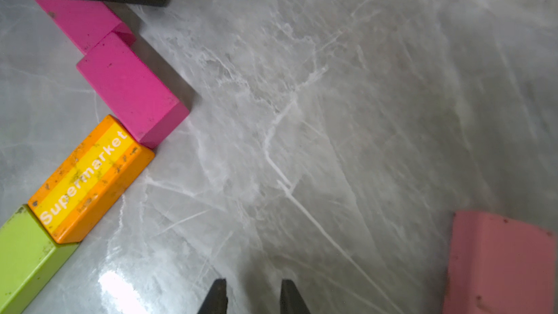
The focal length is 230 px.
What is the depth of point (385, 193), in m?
0.114
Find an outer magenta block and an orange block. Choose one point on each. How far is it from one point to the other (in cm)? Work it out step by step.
Outer magenta block: pixel (150, 111), depth ≈ 11.7 cm
Orange block: pixel (89, 182), depth ≈ 11.3 cm
Offset across the image ≈ 4.4 cm
Depth offset = 11.7 - 11.3 = 0.4 cm
Straight-line distance = sqrt(offset across the image^2 + depth offset^2) = sqrt(4.4^2 + 0.4^2) = 4.4 cm
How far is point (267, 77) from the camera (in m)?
0.131
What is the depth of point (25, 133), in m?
0.138
